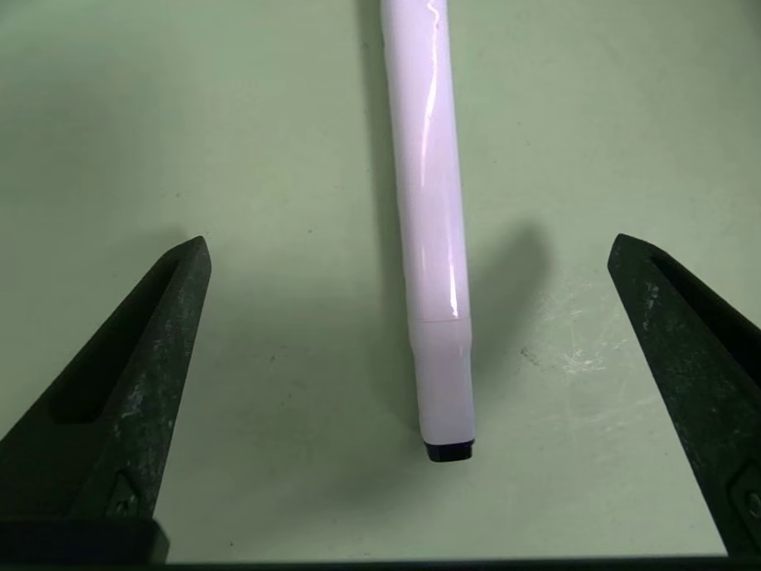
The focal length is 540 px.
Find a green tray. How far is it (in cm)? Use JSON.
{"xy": [6, 180], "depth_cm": 13.5}
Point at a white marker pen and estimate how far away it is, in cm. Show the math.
Pixel: (428, 205)
Endpoints: (400, 218), (462, 213)
Span in pixels = sqrt((462 - 400)**2 + (218 - 213)**2) = 62 px
Actual span ~ 1.5 cm
Distance from the camera = focal length * actual span / span in pixels = 540 * 1.5 / 62 = 13.1 cm
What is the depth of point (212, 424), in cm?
14.1
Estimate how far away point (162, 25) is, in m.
0.14
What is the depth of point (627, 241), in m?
0.12
